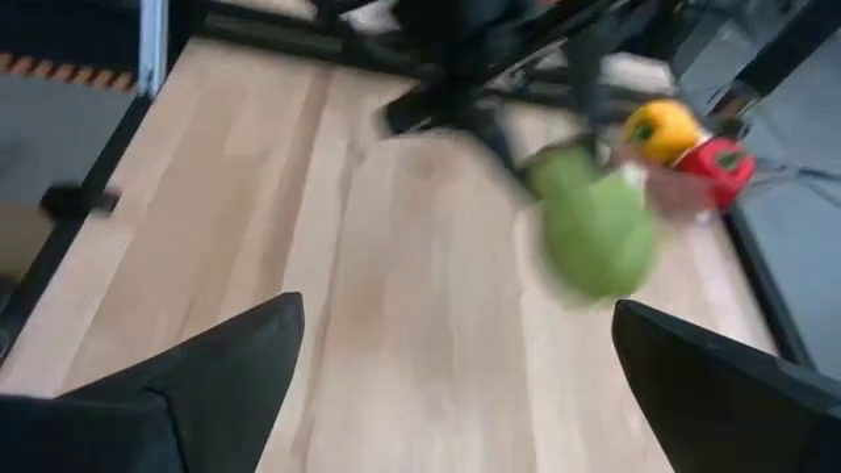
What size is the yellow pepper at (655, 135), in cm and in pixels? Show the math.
Physical size ≈ 8.2 cm
Edges: (636, 149), (690, 110)
Size in pixels = √((690 - 636)² + (149 - 110)²) = 67 px
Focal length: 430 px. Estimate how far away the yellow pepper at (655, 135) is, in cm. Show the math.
Depth = focal length · physical size / size in pixels = 430 · 8.2 / 67 = 52.6 cm
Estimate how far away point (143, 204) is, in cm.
40.9
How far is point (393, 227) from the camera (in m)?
0.453
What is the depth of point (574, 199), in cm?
23.2
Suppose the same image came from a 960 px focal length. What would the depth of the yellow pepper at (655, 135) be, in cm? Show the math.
Depth = focal length · physical size / size in pixels = 960 · 8.2 / 67 = 117.5 cm
